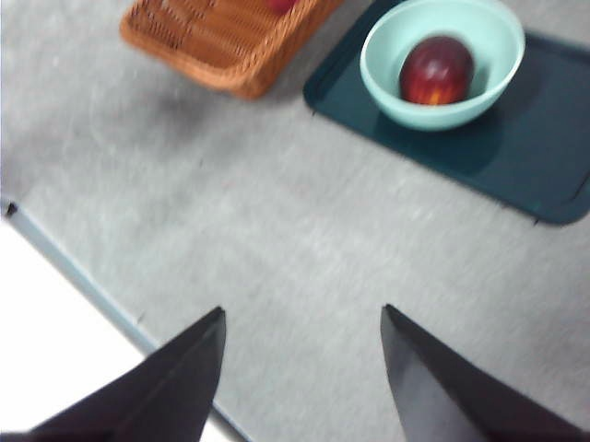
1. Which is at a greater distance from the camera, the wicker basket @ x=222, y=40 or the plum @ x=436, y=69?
the wicker basket
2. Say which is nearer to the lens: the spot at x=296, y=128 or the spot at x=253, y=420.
the spot at x=253, y=420
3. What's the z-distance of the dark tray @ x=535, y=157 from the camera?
33 cm
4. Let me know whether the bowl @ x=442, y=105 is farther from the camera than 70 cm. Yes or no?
no
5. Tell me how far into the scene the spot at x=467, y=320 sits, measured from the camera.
30 cm
